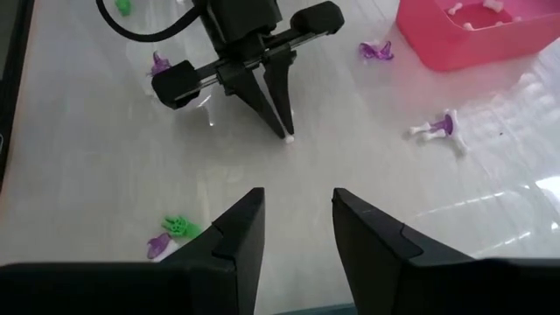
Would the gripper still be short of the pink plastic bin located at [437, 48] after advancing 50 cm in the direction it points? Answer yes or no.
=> no
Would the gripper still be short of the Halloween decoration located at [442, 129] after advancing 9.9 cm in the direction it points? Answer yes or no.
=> yes
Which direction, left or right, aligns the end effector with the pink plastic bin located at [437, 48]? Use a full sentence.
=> Relative to my fingers, the pink plastic bin located at [437, 48] is on my right.
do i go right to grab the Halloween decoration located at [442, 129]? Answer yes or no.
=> yes
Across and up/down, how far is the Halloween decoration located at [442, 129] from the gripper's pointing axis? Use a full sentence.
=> The sideways and vertical offset from the gripper's axis to the Halloween decoration located at [442, 129] is 16.3 cm to the right and 2.4 cm down.
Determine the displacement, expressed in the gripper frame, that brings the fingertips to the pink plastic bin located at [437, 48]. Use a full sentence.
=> In the tool frame, the offset from the fingertips to the pink plastic bin located at [437, 48] is 17.0 cm to the right, 5.6 cm up and 24.8 cm forward.
